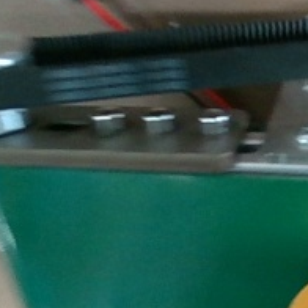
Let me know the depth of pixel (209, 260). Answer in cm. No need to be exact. 17 cm
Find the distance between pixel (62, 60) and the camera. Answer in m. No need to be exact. 0.17 m
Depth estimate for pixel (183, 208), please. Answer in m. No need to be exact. 0.17 m
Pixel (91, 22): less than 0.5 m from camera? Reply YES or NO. YES
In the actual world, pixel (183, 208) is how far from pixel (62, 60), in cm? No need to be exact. 5 cm
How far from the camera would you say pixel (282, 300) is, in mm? 173 mm
